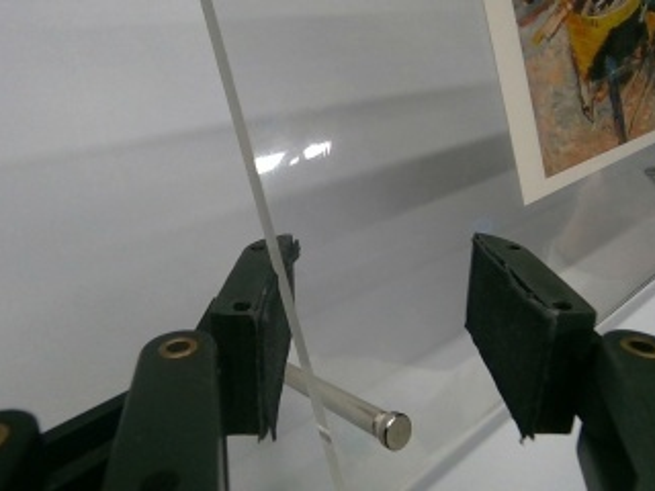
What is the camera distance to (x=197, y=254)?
0.622ft

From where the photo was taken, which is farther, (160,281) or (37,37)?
(37,37)

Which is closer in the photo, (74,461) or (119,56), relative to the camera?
(74,461)

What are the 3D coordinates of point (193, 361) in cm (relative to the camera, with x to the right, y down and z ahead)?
(-2.0, 1.7, 6.6)

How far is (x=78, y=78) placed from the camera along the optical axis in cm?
21.5

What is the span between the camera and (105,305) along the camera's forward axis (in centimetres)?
17.5

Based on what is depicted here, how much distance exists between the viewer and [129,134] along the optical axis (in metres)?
0.201

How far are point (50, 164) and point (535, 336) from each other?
188 mm

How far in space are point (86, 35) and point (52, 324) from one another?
160 millimetres

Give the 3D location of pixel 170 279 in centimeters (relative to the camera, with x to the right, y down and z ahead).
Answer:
(-6.5, 1.4, 18.4)

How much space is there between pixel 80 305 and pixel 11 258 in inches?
1.14

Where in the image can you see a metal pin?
(351, 408)

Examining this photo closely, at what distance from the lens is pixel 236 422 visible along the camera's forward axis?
2.88 inches

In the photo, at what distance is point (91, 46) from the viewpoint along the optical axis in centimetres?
23.2

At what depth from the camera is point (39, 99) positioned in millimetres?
201

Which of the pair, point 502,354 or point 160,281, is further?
point 160,281

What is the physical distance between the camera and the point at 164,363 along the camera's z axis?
0.066 meters
